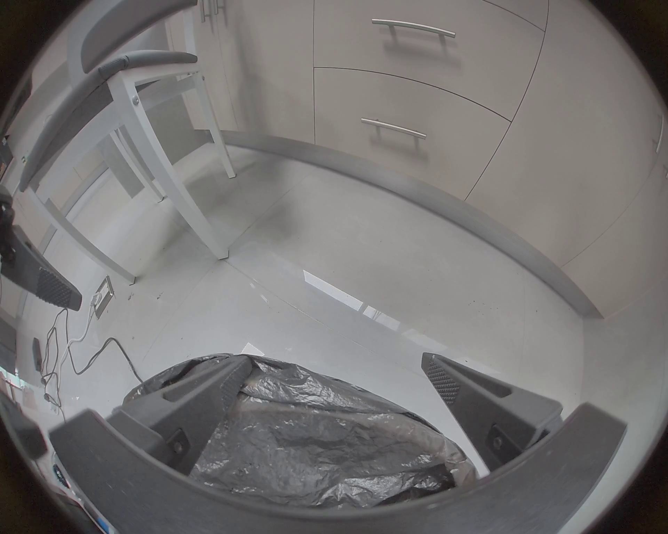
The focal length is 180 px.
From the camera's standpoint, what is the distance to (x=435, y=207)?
504mm

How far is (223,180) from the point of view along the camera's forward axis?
1.873ft

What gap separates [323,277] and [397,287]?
0.17 m

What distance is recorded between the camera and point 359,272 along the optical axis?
1.313 feet

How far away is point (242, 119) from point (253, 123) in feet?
0.20

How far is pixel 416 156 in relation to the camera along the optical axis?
0.37 m

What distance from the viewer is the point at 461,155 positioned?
309 mm

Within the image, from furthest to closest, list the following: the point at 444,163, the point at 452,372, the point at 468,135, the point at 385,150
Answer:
1. the point at 385,150
2. the point at 444,163
3. the point at 468,135
4. the point at 452,372

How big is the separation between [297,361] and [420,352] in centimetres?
23.8

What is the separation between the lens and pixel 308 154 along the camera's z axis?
1.948 feet

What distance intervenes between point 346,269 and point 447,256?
281 millimetres

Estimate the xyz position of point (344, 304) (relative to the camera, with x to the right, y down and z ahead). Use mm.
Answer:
(21, 76, 362)

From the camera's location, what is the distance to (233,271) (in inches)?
15.29

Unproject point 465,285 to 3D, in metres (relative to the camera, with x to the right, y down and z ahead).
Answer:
(0.332, 0.048, 0.392)

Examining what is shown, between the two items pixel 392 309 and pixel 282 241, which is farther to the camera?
pixel 282 241

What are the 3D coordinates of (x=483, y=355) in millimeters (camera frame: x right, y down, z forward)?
(338, 199, 308)

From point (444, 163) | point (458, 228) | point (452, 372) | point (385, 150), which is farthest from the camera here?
point (458, 228)

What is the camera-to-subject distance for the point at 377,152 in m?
0.42

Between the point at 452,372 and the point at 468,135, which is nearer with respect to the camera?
the point at 452,372

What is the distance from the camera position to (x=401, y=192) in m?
0.53

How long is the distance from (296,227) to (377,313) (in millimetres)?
290

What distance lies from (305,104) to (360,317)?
562mm

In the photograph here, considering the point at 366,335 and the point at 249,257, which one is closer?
the point at 366,335
